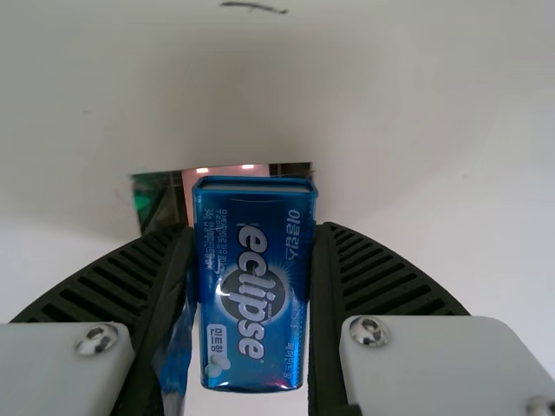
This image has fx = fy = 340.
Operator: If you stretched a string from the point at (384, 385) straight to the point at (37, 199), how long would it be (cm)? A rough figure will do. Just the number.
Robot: 13
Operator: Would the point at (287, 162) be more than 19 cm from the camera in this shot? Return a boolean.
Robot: false
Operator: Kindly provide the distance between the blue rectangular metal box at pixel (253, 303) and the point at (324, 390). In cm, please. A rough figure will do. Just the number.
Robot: 5
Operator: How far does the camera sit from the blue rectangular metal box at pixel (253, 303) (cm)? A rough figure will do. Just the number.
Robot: 11
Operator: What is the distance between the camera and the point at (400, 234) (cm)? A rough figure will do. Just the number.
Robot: 15
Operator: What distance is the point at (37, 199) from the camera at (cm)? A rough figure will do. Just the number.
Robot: 12
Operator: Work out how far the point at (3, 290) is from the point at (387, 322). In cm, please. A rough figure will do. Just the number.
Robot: 14
